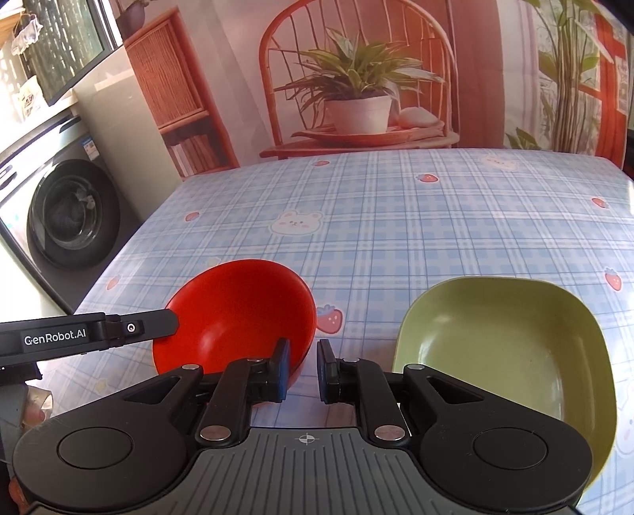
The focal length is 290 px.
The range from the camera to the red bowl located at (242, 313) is 20.3 cm.
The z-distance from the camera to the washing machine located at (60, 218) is 95.8 cm.
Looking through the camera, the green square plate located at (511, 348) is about 16.8 cm away.
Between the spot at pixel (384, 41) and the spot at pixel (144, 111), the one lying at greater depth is the spot at pixel (144, 111).
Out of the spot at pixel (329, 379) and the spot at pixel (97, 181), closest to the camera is the spot at pixel (329, 379).
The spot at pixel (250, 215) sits 40.2 cm from the camera.
